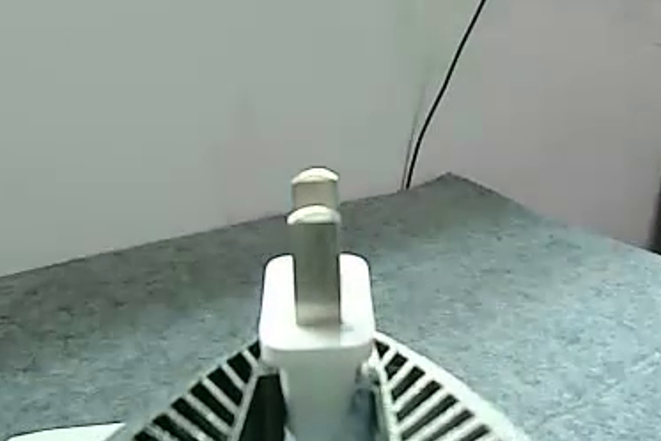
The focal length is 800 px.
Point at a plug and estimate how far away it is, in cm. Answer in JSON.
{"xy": [318, 317], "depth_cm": 12.0}
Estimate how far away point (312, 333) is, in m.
0.118
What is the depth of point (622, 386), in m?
0.433
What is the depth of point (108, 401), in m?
0.382
